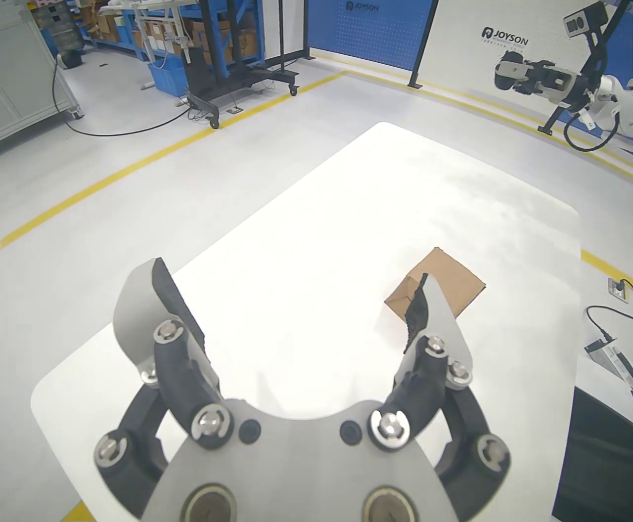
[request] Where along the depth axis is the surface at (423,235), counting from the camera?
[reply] 0.461 m
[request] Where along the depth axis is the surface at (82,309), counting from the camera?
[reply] 0.980 m
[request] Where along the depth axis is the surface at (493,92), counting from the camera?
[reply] 2.224 m
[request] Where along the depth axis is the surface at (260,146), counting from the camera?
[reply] 1.756 m
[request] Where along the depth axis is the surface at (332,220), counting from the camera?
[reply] 0.470 m
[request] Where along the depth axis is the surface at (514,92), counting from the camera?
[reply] 2.111 m
